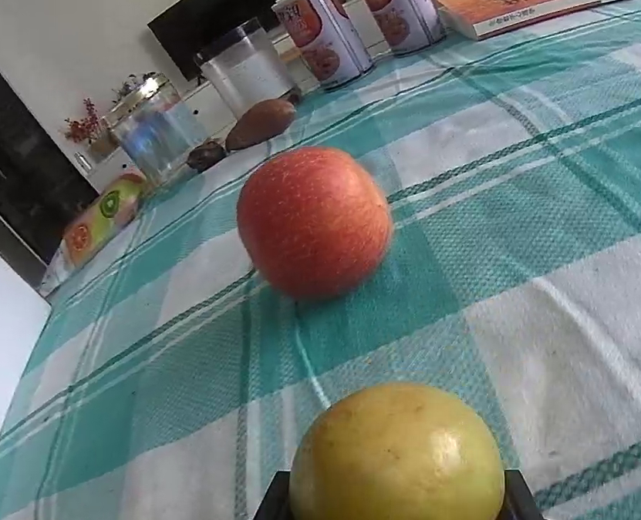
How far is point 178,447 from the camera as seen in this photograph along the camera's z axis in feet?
0.649

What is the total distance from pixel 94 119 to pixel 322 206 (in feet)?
10.646

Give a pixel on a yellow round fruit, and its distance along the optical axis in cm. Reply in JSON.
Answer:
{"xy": [398, 487], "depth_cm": 7.6}

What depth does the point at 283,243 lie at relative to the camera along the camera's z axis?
186 mm

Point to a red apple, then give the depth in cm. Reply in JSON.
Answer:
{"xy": [315, 220], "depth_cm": 18.1}

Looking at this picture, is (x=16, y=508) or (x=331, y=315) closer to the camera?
(x=331, y=315)

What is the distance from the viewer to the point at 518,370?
137 mm

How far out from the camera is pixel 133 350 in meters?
0.297

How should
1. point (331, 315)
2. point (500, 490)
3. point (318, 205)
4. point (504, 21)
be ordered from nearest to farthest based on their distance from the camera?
point (500, 490) → point (318, 205) → point (331, 315) → point (504, 21)

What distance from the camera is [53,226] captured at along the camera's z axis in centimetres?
314.6

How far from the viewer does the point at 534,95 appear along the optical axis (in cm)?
27.1

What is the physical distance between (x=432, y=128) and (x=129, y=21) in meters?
2.978

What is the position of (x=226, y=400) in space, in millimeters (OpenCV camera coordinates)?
(-43, 61, 202)

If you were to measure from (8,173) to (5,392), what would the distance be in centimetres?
325.7

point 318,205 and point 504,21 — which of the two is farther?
point 504,21

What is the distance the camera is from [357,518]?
0.077 m

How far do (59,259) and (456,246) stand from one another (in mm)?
538

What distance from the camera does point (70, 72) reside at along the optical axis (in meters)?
2.668

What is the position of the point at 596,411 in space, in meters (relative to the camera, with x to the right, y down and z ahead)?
(0.077, 0.040, 0.111)
